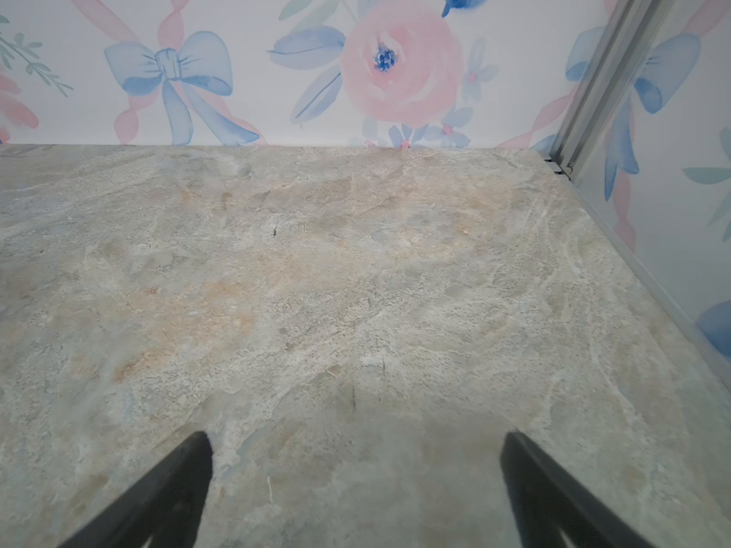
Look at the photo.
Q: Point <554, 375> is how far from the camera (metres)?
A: approx. 0.190 metres
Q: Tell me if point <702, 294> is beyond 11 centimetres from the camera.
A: yes
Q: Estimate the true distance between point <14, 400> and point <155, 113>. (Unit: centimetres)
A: approx. 32.4 centimetres
